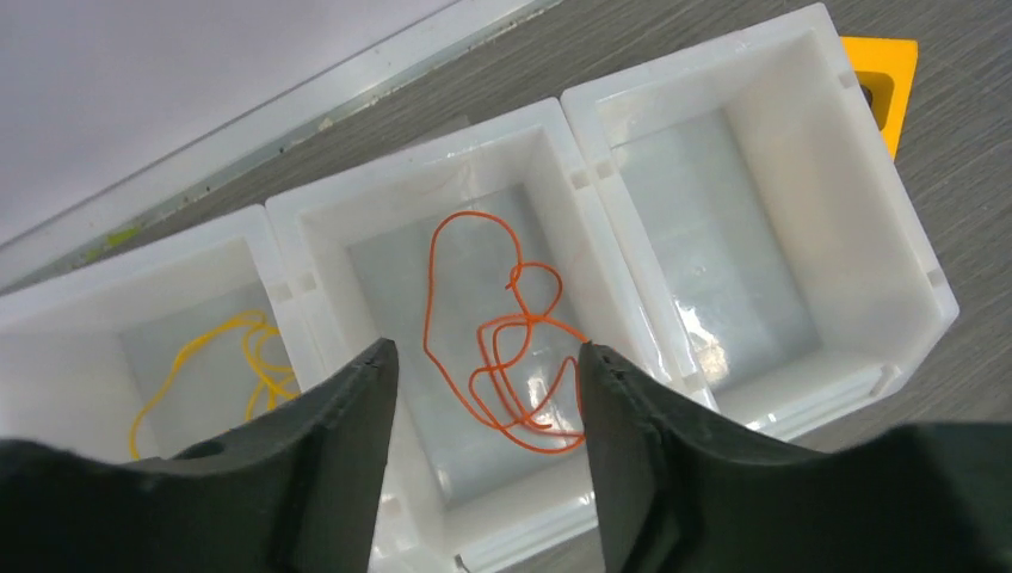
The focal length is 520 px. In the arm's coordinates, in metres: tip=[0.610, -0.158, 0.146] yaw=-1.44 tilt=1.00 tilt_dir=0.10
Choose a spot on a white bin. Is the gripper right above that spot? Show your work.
White bin: pixel (789, 277)
Going straight down, the gripper lands at: (488, 351)
Gap right in the picture ~ 0.163 m
Gap up in the picture ~ 0.039 m
Picture right, in the arm's axes = (cos(yaw), sin(yaw)) = (cos(-1.44), sin(-1.44)) = (0.130, -0.991)
Picture up, in the arm's axes = (-sin(yaw), cos(yaw)) = (0.991, 0.130)
Move = gap right * picture right + gap up * picture up = 0.163 * (0.130, -0.991) + 0.039 * (0.991, 0.130) = (0.060, -0.156) m
New position = tip + move = (0.610, -0.158) + (0.060, -0.156) = (0.670, -0.314) m
Length of the move = sqrt(0.060**2 + (-0.156)**2) = 0.167 m
Lined up (within 0.02 m)? 0.167 >= 0.02, so no
